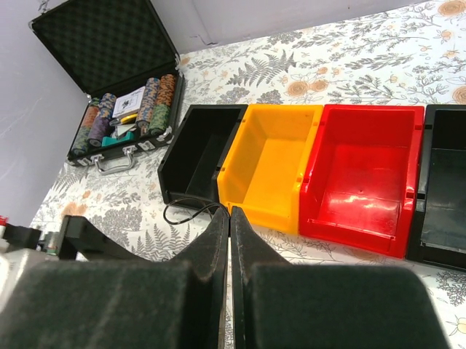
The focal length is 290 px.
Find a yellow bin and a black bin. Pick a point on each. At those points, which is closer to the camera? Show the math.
Yellow bin: pixel (259, 179), depth: about 47.3 cm
Black bin: pixel (448, 193), depth: about 35.3 cm
Depths: 35.3 < 47.3
Closer to the camera: black bin
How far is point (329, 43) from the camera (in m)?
0.57
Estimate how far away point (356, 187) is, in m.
0.40
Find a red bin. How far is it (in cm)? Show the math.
Position in the image: (360, 182)
Opposite edges: (348, 244), (375, 106)
Size in the image = sqrt((375 - 348)^2 + (244 - 106)^2) = 141 px
True size: about 17.9 cm
Distance = focal length * true size / size in the image = 290 * 17.9 / 141 = 36.8 cm
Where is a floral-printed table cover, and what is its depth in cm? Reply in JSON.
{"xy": [402, 56], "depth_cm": 48.4}
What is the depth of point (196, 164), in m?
0.54
